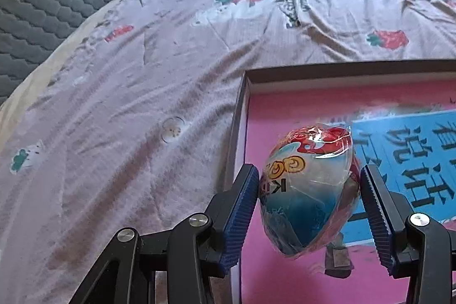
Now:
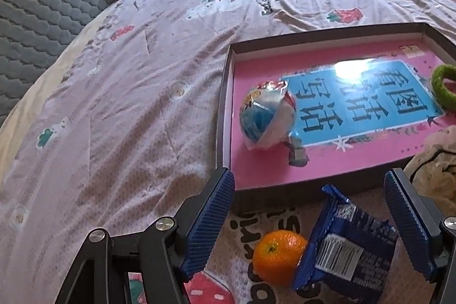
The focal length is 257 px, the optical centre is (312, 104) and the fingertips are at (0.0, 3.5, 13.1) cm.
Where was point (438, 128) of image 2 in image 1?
out of view
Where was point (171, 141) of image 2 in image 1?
[160, 209]
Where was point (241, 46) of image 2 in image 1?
[260, 74]
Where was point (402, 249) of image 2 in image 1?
out of view
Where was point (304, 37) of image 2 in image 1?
[343, 68]
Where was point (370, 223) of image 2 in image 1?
out of view
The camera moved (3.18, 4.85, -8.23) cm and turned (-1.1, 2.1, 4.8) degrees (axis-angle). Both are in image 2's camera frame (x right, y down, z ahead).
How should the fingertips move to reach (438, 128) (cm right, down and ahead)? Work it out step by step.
Match in image 1: out of view, so can't triangulate
Depth ~ 23.9 cm
Right of the camera ~ 12.9 cm
Down from the camera ~ 2.5 cm
From the fingertips = (right, down, depth) - fingertips = (12.9, 2.5, 23.9) - (0.0, 3.5, 13.1) = (12.9, -1.0, 10.8) cm
Between the fingers? no
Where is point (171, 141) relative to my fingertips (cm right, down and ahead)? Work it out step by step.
Match in image 1: (160, 209)
Lens distortion: too large to triangulate
Depth ~ 23.8 cm
Right of the camera ~ -14.6 cm
Down from the camera ~ 3.9 cm
From the fingertips = (right, down, depth) - fingertips = (-14.6, 3.9, 23.8) - (0.0, 3.5, 13.1) = (-14.6, 0.4, 10.7) cm
Between the fingers? no
